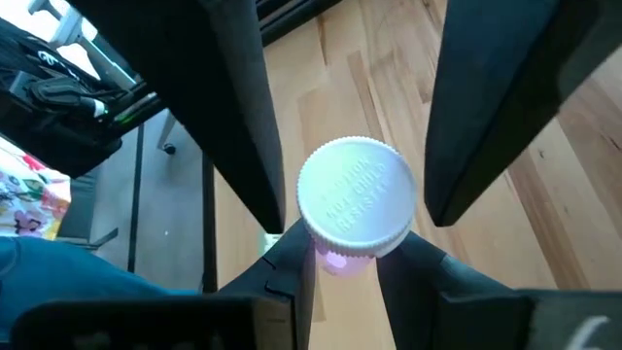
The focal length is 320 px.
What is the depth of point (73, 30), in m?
1.042
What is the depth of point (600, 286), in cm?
20.1
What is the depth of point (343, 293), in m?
0.284
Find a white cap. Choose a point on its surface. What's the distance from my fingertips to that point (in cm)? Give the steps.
Where the fingertips would meet: pixel (347, 229), depth ≈ 10.9 cm
White cap: pixel (357, 191), depth ≈ 6.8 cm
Ahead = object depth - fingertip depth = 6.8 - 10.9 = -4.1 cm
Right of the fingertips ≈ -0.2 cm
Down from the fingertips ≈ -1.5 cm
Distance = √(ahead² + right² + down²) = √((-4.1)² + (-0.2)² + (-1.5)²) = 4.4 cm
